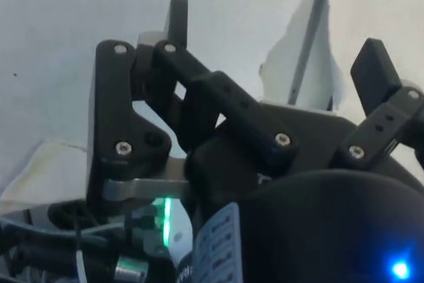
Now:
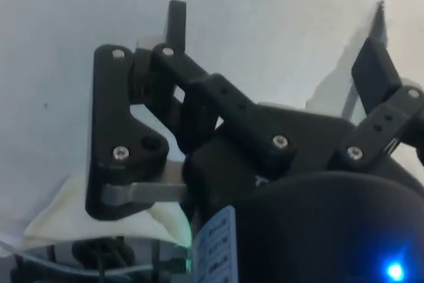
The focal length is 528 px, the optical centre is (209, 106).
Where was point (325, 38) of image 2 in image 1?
[274, 6]
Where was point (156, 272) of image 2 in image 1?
[129, 229]
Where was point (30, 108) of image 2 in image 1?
[2, 77]
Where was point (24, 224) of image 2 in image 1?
[1, 190]
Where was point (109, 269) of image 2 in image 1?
[84, 229]
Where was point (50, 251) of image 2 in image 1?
[26, 214]
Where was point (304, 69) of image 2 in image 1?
[256, 35]
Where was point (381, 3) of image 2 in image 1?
out of view
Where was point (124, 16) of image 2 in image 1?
out of view
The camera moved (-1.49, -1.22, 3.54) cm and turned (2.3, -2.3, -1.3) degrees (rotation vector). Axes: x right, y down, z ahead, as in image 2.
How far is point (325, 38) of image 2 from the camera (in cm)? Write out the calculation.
In image 1: (274, 6)
Lens distortion: small
Corrected for the turn = (274, 6) rotated by (-2.3, 2.3, 1.3) degrees = (297, 29)
Parallax in x = 297 - 325 = -28 px
Pixels from centre = 297 - 209 = 88 px
Depth = (focal length × move right - pixels from centre × move ahead) / parallax = (528 × (-1.49) - 88 × 3.54) / (-28) = (-786.72 - 311.52) / (-28) = -1098.24 / (-28) = 39.2 cm
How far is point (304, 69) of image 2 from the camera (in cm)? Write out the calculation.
In image 1: (256, 35)
Lens distortion: small
Corrected for the turn = (256, 35) rotated by (-2.3, 2.3, 1.3) degrees = (279, 58)
Parallax in x = 279 - 304 = -25 px
Pixels from centre = 279 - 209 = 70 px
Depth = (focal length × move right - pixels from centre × move ahead) / parallax = (528 × (-1.49) - 70 × 3.54) / (-25) = (-786.72 - 247.8) / (-25) = -1034.52 / (-25) = 41.4 cm
